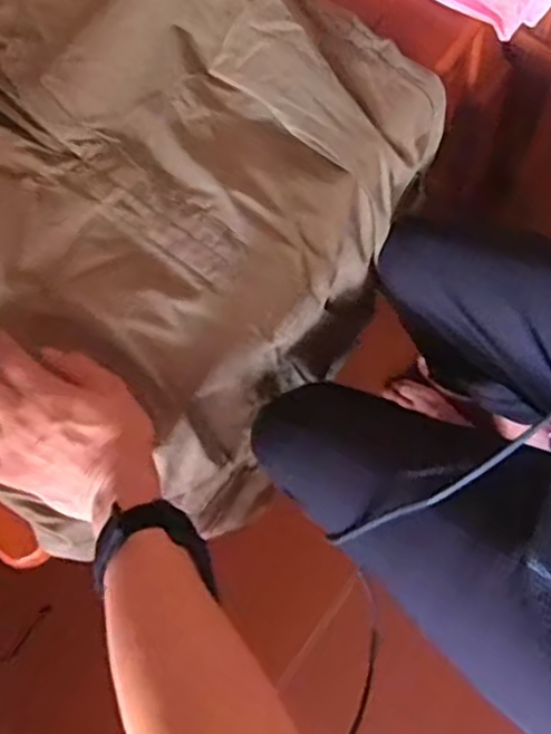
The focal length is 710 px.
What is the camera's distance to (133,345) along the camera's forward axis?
0.543 metres

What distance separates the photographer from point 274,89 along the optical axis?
0.530 metres

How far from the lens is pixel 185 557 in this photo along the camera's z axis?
450 mm

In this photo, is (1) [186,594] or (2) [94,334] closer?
(1) [186,594]

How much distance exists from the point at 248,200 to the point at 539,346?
268mm

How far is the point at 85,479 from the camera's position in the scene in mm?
521

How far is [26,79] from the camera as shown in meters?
0.591

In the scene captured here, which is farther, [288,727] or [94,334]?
[94,334]

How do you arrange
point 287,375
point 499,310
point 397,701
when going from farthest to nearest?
point 397,701 > point 287,375 > point 499,310

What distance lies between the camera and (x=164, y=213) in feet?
1.824

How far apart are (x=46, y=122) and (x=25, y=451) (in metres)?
0.252

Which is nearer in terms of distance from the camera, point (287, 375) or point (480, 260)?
point (480, 260)

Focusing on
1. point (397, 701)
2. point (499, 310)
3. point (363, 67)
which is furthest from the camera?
point (397, 701)

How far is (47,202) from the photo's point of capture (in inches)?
22.61

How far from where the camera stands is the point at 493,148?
0.999m

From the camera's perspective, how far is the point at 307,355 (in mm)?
740

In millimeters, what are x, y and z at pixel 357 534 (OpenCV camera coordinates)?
(67, 124, 592)

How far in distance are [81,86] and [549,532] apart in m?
0.478

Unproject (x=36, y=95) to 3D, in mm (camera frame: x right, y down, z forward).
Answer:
(-192, -220, 570)

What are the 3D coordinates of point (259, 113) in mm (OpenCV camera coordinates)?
(-14, -206, 557)

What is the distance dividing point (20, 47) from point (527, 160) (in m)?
0.716

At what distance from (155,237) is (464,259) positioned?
0.852 feet

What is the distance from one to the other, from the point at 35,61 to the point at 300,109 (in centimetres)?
23.8
